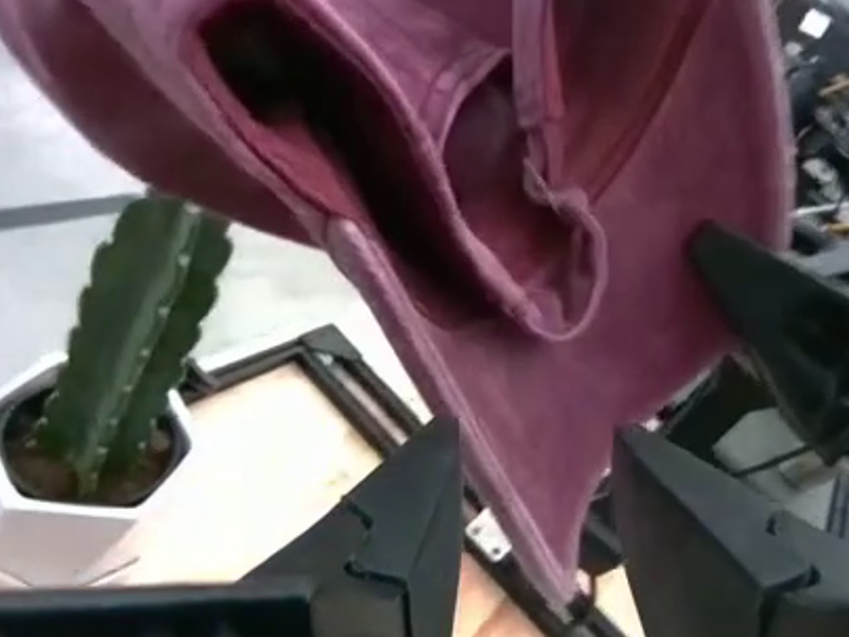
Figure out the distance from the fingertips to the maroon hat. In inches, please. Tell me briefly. Close to 4.2 inches.
